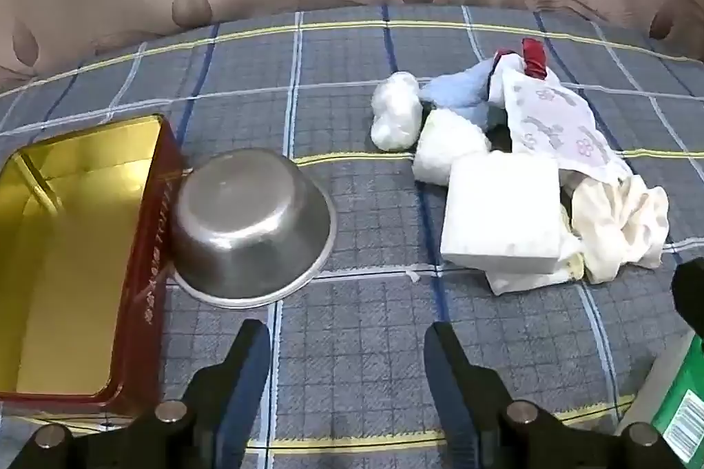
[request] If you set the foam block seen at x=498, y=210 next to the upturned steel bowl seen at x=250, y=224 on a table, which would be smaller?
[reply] the foam block
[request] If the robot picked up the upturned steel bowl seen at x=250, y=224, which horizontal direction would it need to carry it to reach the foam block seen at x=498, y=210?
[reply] right
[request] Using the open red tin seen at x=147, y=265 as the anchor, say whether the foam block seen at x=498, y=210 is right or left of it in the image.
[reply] right
